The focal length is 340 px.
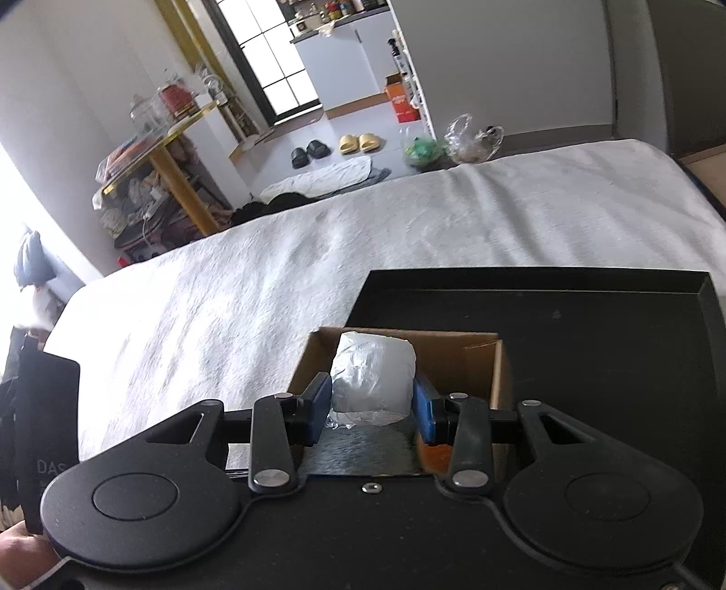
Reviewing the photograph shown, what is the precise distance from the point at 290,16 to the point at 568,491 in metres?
3.032

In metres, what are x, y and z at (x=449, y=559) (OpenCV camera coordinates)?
(0.011, 0.038, 0.038)

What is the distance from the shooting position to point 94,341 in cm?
62.7

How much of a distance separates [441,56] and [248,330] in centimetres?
120.0

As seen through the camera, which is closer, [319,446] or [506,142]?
[319,446]

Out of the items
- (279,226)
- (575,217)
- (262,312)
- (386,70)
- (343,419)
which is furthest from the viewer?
(386,70)

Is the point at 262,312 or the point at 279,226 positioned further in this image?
the point at 279,226

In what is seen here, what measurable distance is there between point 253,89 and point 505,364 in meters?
3.150

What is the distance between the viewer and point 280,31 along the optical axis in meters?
2.057

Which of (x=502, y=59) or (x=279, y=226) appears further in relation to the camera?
(x=502, y=59)

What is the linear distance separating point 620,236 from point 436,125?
3.674 ft

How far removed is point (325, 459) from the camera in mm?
200

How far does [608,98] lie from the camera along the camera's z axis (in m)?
1.009

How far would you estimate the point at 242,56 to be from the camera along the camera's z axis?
2196 mm

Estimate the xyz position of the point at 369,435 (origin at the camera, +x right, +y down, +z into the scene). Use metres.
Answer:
(-0.002, 0.088, 0.208)

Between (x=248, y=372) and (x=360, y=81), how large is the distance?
2.353 m

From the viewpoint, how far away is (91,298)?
2.625 ft

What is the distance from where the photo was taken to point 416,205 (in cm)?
49.7

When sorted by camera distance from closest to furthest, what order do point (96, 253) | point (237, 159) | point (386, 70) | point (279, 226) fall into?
1. point (279, 226)
2. point (96, 253)
3. point (386, 70)
4. point (237, 159)

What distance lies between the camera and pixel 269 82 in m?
2.436

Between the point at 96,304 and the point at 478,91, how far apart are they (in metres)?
1.535

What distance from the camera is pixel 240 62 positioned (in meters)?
2.237

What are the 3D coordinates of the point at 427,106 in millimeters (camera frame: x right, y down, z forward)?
(219, -771, 1186)
